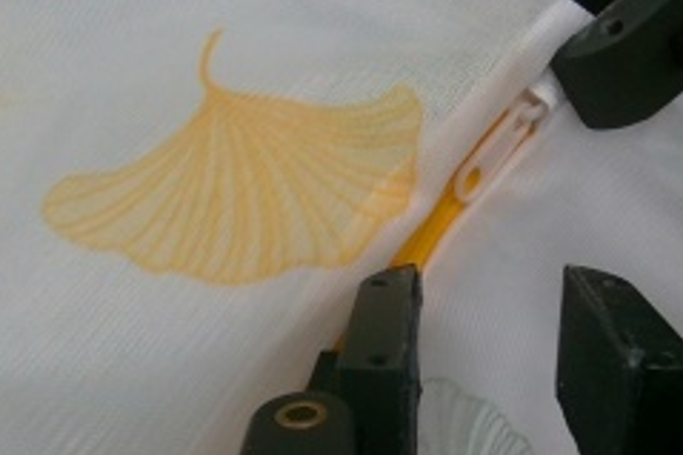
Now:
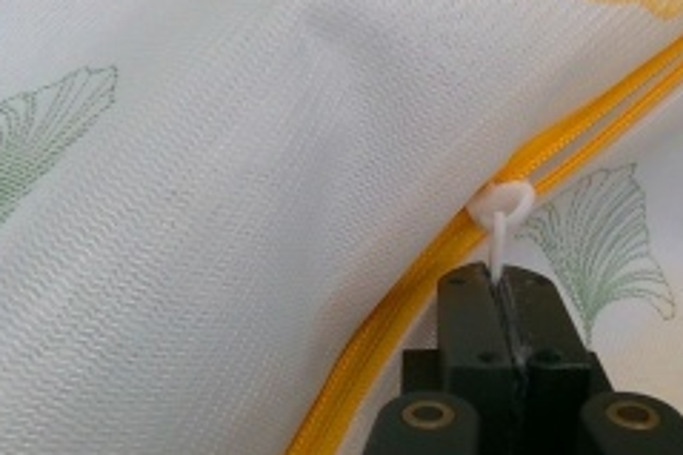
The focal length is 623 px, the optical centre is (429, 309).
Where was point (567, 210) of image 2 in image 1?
hidden
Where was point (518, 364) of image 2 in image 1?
on the gripper
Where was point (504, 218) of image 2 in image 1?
hidden
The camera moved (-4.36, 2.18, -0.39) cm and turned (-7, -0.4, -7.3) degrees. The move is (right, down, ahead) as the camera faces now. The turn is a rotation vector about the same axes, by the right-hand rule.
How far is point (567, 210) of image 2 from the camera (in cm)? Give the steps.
In image 1: hidden, so can't triangulate
Depth by eye ≈ 14.1 cm
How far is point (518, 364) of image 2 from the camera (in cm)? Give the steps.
In image 1: it moves with the camera, so can't triangulate
Depth by eye ≈ 8.3 cm
